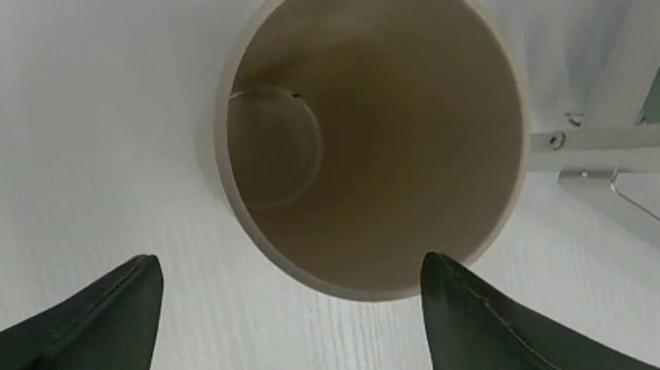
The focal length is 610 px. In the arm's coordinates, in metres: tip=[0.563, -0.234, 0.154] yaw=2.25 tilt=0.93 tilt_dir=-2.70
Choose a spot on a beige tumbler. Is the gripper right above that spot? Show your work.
Beige tumbler: at (371, 122)
Going straight down, the gripper lands at: (288, 270)
Error right in the picture ≈ 0.055 m
Error up in the picture ≈ 0.049 m
Picture right, in the arm's axes = (cos(yaw), sin(yaw)) = (cos(2.25), sin(2.25)) = (-0.628, 0.778)
Picture up, in the arm's axes = (-sin(yaw), cos(yaw)) = (-0.778, -0.628)
Move = error right × picture right + error up × picture up = 0.055 × (-0.628, 0.778) + 0.049 × (-0.778, -0.628) = (-0.073, 0.012) m
Goal = tip + move = (0.563, -0.234) + (-0.073, 0.012) = (0.490, -0.222) m
Length of the move = √((-0.073)² + 0.012²) = 0.074 m
Lined up (within 0.02 m)? 0.074 ≥ 0.02, so no
